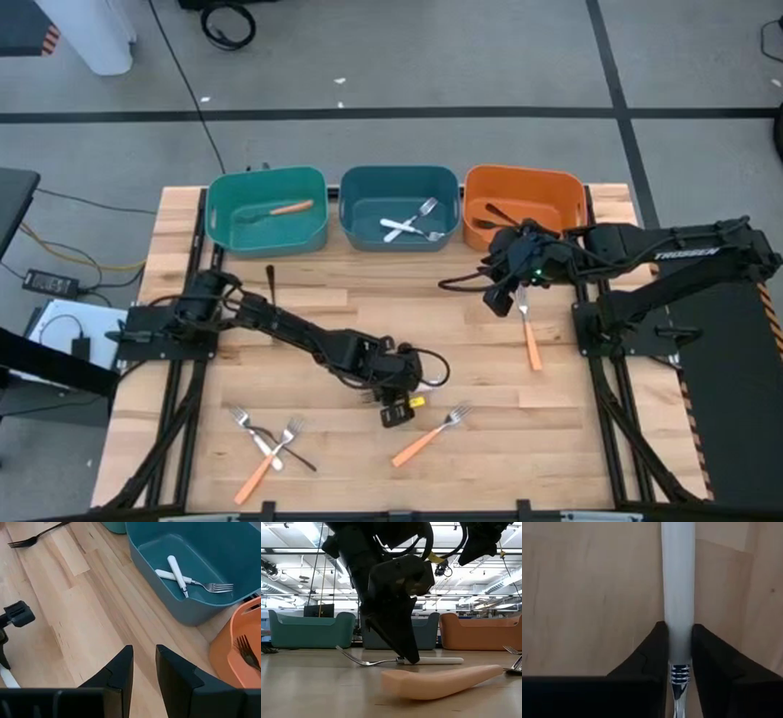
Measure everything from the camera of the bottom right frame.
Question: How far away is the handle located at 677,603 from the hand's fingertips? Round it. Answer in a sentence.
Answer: From the fingertips, the distance to the handle located at 677,603 comes to 0.03 m.

